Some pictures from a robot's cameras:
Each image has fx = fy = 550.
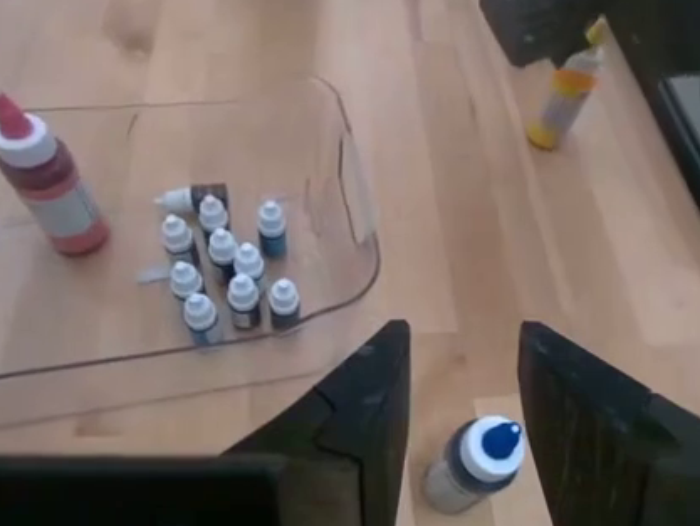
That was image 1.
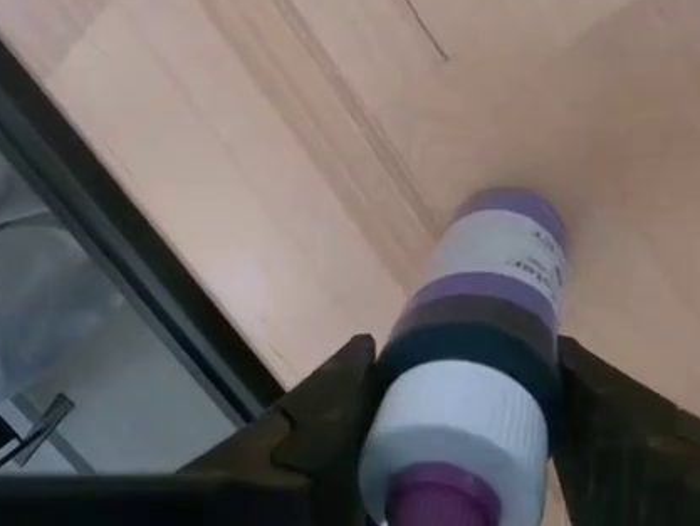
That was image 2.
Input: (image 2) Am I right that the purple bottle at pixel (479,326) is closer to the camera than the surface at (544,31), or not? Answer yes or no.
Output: yes
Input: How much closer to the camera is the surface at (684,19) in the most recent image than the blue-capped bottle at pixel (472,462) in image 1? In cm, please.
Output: 12.6
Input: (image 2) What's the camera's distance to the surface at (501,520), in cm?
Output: 6.8
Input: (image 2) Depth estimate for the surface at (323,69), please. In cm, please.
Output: 15.0
